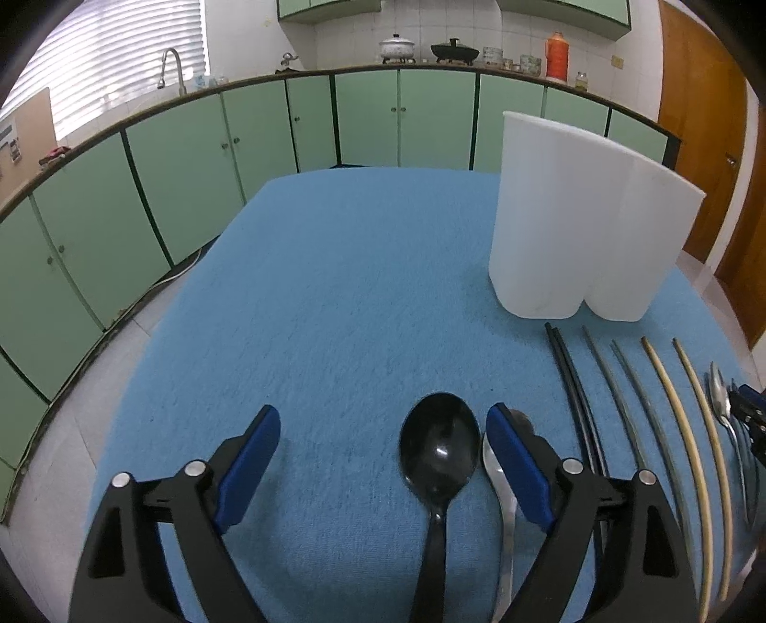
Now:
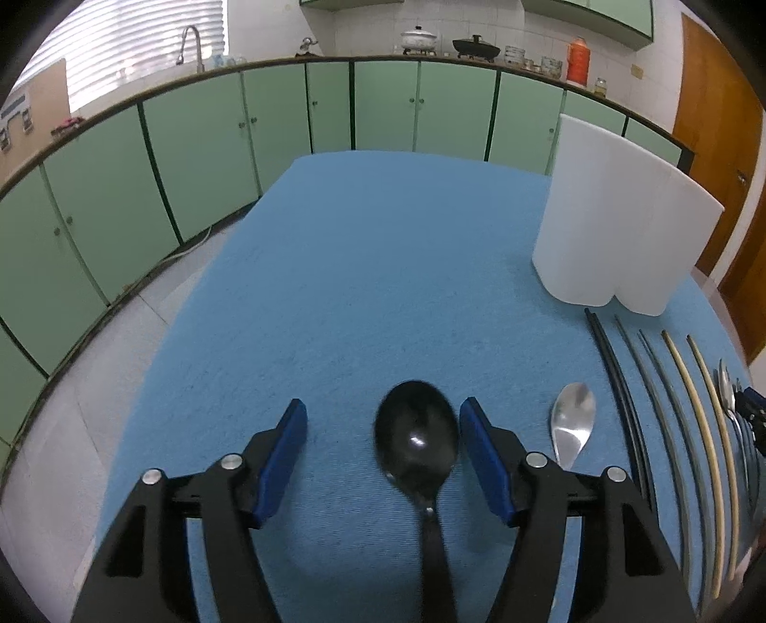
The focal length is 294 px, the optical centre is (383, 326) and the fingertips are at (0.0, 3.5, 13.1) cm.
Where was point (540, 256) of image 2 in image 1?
[495, 267]
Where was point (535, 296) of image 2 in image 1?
[487, 314]
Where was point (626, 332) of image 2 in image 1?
[595, 345]
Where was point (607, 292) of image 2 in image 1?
[576, 299]
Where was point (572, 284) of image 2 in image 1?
[528, 298]
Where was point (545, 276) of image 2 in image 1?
[499, 290]
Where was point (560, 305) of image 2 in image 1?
[515, 322]
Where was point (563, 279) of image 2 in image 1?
[518, 293]
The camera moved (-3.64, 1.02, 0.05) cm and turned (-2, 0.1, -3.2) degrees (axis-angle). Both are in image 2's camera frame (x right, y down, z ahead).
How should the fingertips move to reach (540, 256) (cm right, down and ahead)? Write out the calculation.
Match in image 1: (495, 267)
Lens distortion: too large to triangulate
Depth ~ 18.9 cm
Right of the camera ~ 11.6 cm
Down from the camera ~ -5.2 cm
Offset = (right, down, depth) - fingertips = (11.6, -5.2, 18.9) - (0.0, 3.5, 13.1) = (11.6, -8.7, 5.8) cm
Would the fingertips close on that exact spot? no
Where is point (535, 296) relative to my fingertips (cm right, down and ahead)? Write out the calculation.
Match in image 1: (487, 314)
Lens distortion: too large to triangulate
Depth ~ 18.1 cm
Right of the camera ~ 10.4 cm
Down from the camera ~ -2.1 cm
Offset = (right, down, depth) - fingertips = (10.4, -2.1, 18.1) - (0.0, 3.5, 13.1) = (10.4, -5.6, 5.0) cm
Would the fingertips close on that exact spot? no
